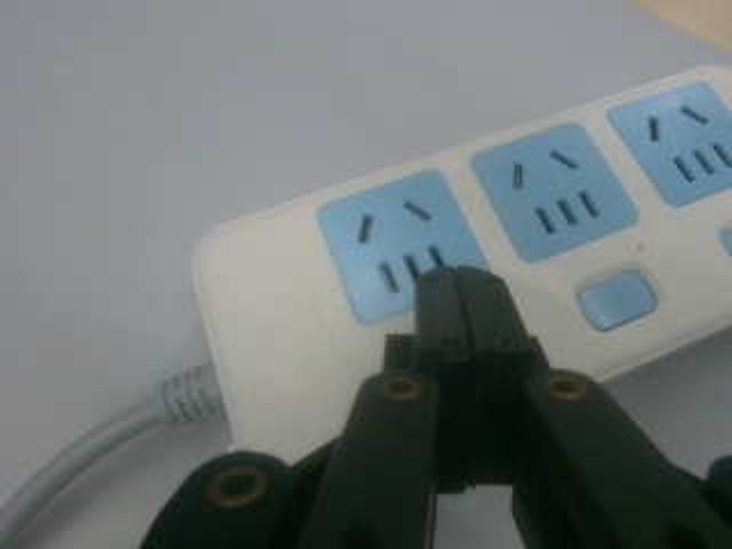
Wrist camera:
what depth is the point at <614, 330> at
Around 11 cm

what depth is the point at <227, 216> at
Around 16 cm

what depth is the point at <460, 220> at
Around 12 cm

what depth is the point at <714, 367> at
Around 13 cm

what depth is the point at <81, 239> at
Around 16 cm

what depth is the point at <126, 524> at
Around 13 cm

